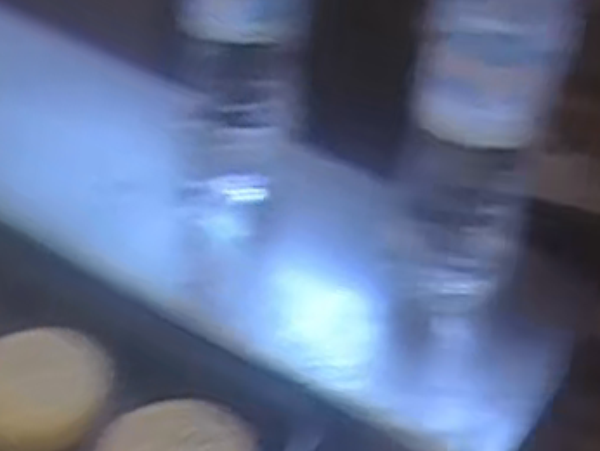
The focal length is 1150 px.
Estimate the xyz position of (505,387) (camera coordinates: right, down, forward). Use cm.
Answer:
(11.1, 8.7, 62.8)

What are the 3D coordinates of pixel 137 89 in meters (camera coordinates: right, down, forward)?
(-0.106, -0.089, 0.741)

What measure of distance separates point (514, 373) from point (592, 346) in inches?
7.39

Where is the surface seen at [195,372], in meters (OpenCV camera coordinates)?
(-0.055, 0.077, 0.603)

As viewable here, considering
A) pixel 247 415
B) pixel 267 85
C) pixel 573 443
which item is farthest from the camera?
pixel 573 443

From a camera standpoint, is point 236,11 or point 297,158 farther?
point 297,158

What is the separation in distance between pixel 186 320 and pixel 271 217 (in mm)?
118

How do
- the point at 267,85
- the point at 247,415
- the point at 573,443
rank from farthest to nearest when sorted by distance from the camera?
the point at 573,443 → the point at 267,85 → the point at 247,415

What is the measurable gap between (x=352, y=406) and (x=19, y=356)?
0.590 ft

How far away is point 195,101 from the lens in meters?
0.70

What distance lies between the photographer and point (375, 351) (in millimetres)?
631

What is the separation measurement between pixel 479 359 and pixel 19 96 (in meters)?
0.37

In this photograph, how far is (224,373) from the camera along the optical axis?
600 millimetres

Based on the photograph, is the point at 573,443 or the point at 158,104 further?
the point at 573,443

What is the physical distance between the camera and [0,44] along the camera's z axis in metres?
0.81

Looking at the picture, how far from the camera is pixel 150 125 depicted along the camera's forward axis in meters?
0.73

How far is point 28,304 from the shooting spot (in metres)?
0.65

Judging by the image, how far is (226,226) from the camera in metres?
0.69

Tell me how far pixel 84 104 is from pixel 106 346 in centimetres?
20.5

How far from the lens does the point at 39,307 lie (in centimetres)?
64.7

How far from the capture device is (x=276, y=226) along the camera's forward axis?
0.71m

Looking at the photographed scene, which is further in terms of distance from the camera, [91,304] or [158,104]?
[158,104]

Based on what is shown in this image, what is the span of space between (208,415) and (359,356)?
0.09 m
